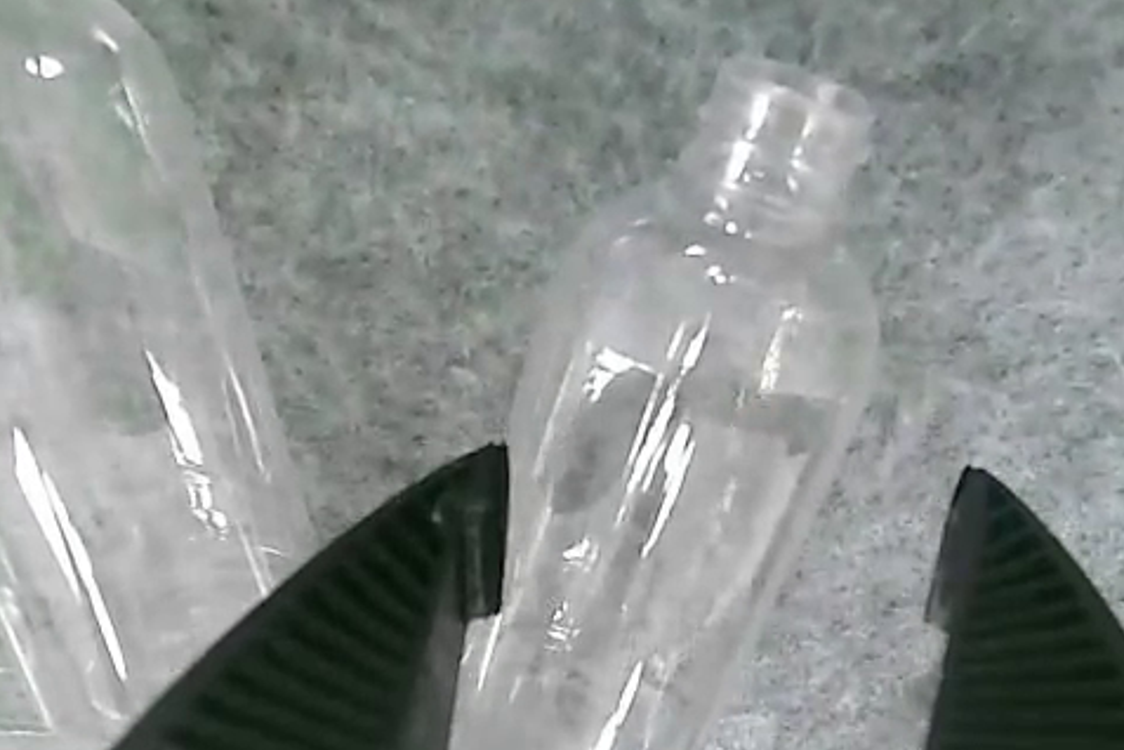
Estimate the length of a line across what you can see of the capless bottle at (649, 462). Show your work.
Real span ≈ 5.1 cm
Opposite edges: (512, 403), (802, 529)
Apparent span = √((802 − 512)² + (529 − 403)²) = 316 px
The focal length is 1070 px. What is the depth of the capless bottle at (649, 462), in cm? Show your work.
Distance from the camera = focal length × real span / apparent span = 1070 × 5.1 / 316 = 17.3 cm
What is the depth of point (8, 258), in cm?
15.6
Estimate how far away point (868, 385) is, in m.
0.158
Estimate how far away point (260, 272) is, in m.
0.155
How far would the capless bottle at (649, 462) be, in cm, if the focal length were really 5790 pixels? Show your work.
Distance from the camera = focal length × real span / apparent span = 5790 × 5.1 / 316 = 93.4 cm
